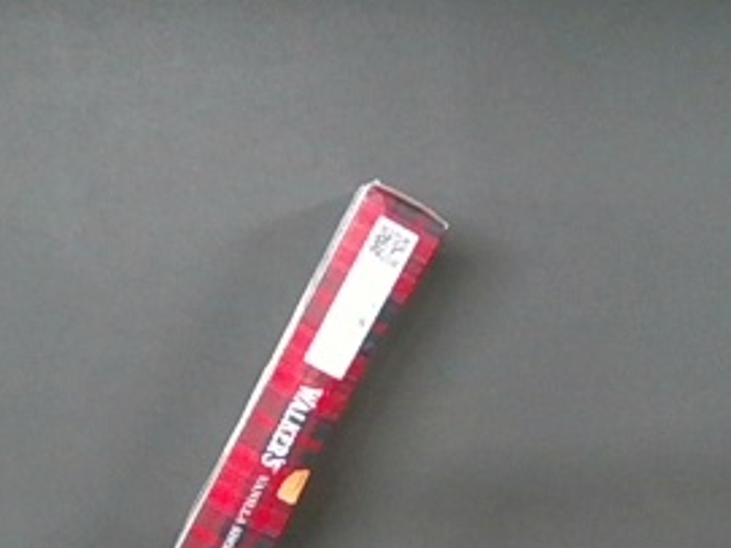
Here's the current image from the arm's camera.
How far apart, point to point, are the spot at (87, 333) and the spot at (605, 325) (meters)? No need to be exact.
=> ~0.27 m
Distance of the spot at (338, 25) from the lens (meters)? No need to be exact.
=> That's 0.55 m.
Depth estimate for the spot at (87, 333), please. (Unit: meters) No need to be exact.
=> It's roughly 0.55 m from the lens.
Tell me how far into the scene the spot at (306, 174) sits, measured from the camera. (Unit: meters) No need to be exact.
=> The depth is 0.55 m.
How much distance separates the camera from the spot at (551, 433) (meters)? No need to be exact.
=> I'd estimate 0.56 m.
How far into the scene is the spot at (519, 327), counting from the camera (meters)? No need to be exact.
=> The spot at (519, 327) sits about 0.56 m away.
